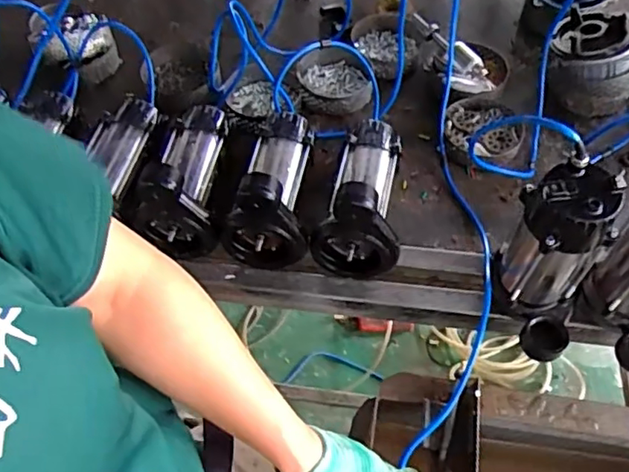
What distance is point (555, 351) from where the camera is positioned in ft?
2.428

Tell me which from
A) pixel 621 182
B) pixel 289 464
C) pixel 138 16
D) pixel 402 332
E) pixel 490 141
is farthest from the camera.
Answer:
pixel 402 332

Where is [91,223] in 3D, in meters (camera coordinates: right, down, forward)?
(-0.157, -0.009, 0.412)

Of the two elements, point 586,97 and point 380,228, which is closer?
point 380,228

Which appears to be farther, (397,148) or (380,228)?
(397,148)

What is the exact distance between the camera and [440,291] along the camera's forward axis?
838mm

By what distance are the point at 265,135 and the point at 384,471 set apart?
502 millimetres

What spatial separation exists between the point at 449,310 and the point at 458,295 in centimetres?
2.6

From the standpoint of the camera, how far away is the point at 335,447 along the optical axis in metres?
0.567

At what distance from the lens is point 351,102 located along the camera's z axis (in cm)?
102.3

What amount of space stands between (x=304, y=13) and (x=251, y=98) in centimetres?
26.5

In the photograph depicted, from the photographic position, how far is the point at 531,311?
0.775 meters

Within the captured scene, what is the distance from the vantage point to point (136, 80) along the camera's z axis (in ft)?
3.558

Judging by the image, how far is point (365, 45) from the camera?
1.120m

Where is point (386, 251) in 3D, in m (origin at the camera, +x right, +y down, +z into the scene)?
(0.096, 0.020, 0.782)

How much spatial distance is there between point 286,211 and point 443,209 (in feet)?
0.927

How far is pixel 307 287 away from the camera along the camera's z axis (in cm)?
84.0

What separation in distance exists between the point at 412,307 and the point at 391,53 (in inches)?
20.97

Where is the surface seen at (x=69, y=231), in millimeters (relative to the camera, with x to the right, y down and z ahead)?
(-162, -3, 387)

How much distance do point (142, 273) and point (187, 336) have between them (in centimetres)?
6.4

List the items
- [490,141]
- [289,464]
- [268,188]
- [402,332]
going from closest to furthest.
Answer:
[289,464], [268,188], [490,141], [402,332]

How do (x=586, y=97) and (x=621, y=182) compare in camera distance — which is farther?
(x=586, y=97)

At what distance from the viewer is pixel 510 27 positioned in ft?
3.793
